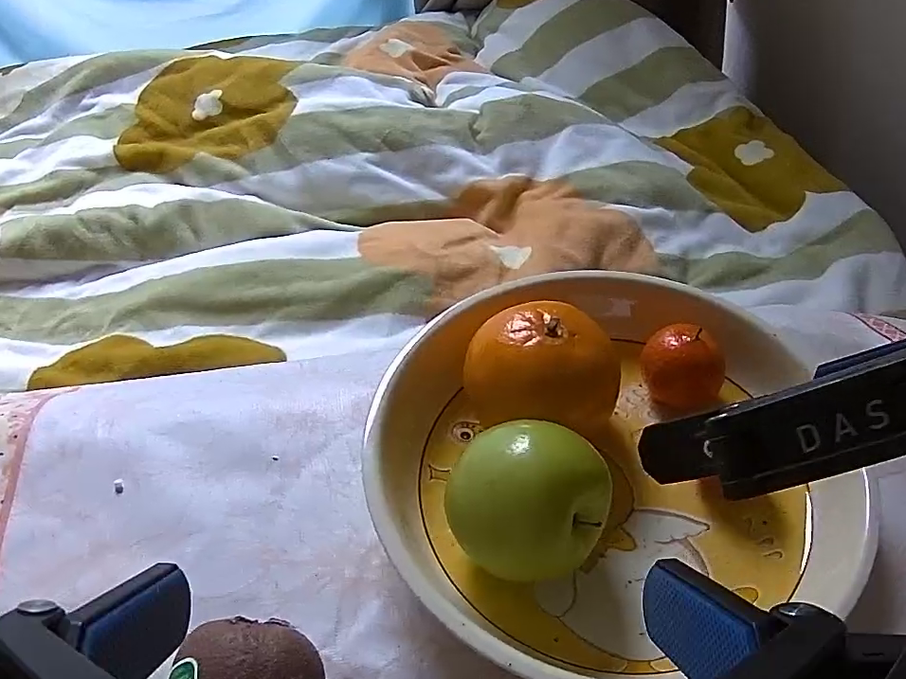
**Question:** Pretend the robot grabs the bowl at (803,544) and brings it to the green apple. Does the gripper carry it left or right in the frame?
**Answer:** Left.

**Question:** right or left: where does the bowl at (803,544) have to go to get to the orange at (539,360)?
**Answer:** Left.

**Question:** Is the brown kiwi positioned on the right or on the left of the orange at (539,360), as seen in the image?
**Answer:** Left.

**Question:** In the image, should the orange at (539,360) move up or down to reach the green apple?
**Answer:** Down.

**Question:** Is the green apple narrow enough to grasp if the fingers open to 5 inches?
**Answer:** Yes.

**Question:** Ignoring horizontal offset, is the brown kiwi down or up from the orange at (539,360) in the frame?
**Answer:** Down.

